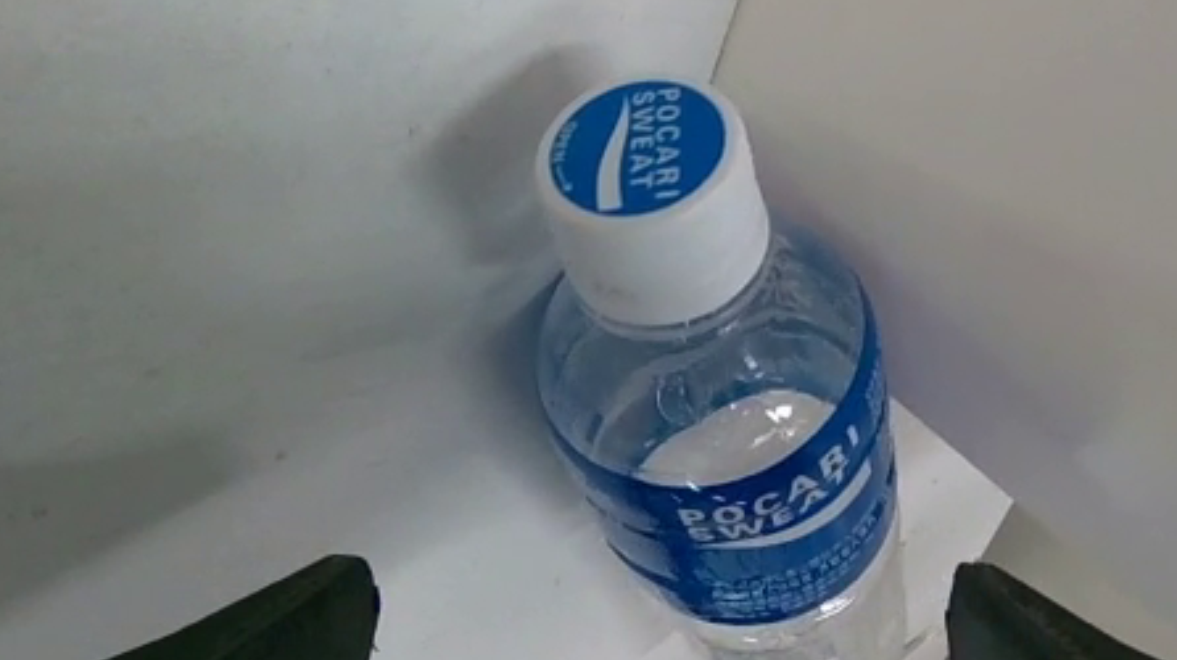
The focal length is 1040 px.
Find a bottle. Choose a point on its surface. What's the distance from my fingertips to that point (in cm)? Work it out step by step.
Where the fingertips would meet: pixel (655, 581), depth ≈ 14.9 cm
Bottle: pixel (708, 355), depth ≈ 16.3 cm
Ahead = object depth - fingertip depth = 16.3 - 14.9 = 1.4 cm
Right of the fingertips ≈ 0.8 cm
Down from the fingertips ≈ -3.4 cm
Distance = √(ahead² + right² + down²) = √(1.4² + 0.8² + (-3.4)²) = 3.8 cm
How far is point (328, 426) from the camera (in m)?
0.17
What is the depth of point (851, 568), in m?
0.20
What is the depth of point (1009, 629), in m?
0.12
